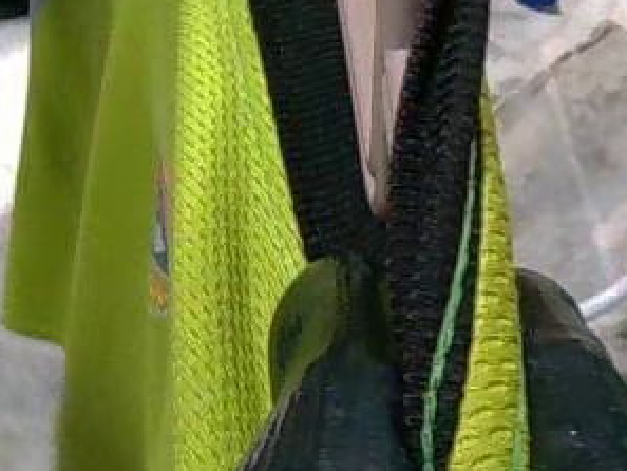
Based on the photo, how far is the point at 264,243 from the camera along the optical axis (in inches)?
4.12

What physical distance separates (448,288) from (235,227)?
0.152ft

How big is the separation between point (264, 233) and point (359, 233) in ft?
0.044

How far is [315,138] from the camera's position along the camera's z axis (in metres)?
0.103

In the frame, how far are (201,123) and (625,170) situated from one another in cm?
119.0

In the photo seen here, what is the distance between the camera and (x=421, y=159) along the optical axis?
2.76 inches

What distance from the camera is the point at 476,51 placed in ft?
0.233

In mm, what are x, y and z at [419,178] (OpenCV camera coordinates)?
(9, -5, 70)

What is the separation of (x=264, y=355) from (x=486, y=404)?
45mm

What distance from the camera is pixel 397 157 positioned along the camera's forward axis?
73mm

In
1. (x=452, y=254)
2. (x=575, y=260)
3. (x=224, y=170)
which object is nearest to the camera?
(x=452, y=254)

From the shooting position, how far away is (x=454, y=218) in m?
0.068

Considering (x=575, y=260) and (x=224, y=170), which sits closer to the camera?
(x=224, y=170)

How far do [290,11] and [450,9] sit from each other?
42mm

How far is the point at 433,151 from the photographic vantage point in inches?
2.75

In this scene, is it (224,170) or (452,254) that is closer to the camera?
(452,254)

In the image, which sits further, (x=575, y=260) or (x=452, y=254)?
(x=575, y=260)

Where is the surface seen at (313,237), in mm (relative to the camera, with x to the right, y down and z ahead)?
(0, 0, 100)

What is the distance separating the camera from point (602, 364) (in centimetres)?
6.7

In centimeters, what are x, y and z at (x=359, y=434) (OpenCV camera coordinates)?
(0.3, 1.4, 6.0)

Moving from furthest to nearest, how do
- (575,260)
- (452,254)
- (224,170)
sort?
(575,260), (224,170), (452,254)

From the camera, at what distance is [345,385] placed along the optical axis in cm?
6.4

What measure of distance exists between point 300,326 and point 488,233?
0.061 ft
